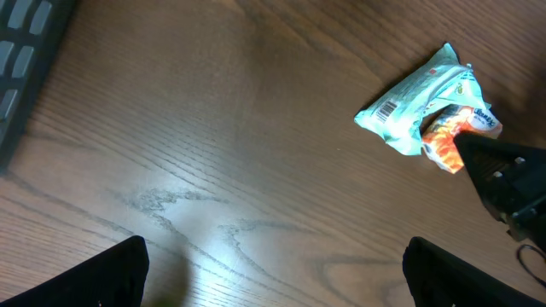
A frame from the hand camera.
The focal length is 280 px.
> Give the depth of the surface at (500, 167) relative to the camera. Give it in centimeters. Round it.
Approximately 25 centimeters.
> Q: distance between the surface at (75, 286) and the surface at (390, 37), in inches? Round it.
It comes to 13 inches.
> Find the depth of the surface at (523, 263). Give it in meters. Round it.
Close to 0.37 meters.
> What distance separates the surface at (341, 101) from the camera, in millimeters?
Around 301 millimeters.
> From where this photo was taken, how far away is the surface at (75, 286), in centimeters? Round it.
About 6 centimeters.
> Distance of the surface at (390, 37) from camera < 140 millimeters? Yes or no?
no
